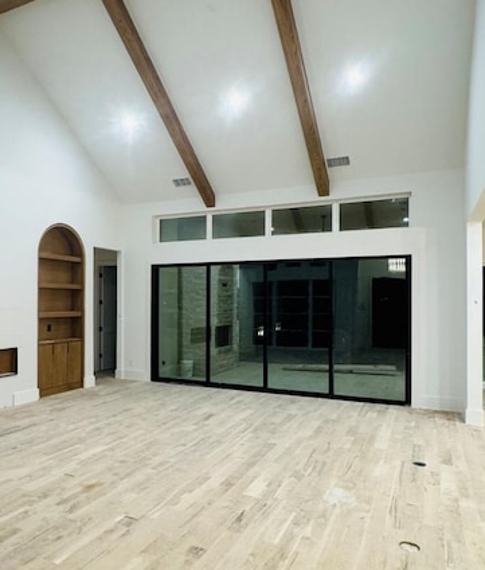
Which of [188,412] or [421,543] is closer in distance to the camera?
[421,543]

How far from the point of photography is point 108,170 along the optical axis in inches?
314

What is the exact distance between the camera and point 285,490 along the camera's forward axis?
3401 mm

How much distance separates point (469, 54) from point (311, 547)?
5297mm

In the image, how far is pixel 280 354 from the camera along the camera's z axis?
7.42m

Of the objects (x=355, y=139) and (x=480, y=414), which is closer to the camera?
(x=480, y=414)

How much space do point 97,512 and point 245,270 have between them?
528 centimetres

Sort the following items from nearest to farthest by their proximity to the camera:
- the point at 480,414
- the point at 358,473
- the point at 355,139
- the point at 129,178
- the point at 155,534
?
the point at 155,534
the point at 358,473
the point at 480,414
the point at 355,139
the point at 129,178

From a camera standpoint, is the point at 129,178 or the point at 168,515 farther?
the point at 129,178

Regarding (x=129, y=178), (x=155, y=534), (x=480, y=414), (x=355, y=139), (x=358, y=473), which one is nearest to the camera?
(x=155, y=534)

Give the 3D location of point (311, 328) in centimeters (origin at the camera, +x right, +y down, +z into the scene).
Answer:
(100, 71, 720)

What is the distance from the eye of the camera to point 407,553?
8.40 ft

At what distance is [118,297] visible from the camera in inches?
331

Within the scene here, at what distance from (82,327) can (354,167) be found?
184 inches

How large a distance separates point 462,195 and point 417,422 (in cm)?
301

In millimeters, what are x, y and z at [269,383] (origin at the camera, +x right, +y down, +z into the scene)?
(403, 1606, 7373)

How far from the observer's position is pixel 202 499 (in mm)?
3155

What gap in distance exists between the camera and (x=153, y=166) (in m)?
7.68

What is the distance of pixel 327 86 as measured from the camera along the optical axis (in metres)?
6.11

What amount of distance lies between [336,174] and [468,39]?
2095mm

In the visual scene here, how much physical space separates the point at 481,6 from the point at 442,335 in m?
3.66

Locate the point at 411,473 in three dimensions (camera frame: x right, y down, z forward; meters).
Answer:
(1.38, 1.58, 3.85)

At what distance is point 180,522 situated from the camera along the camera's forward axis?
279cm
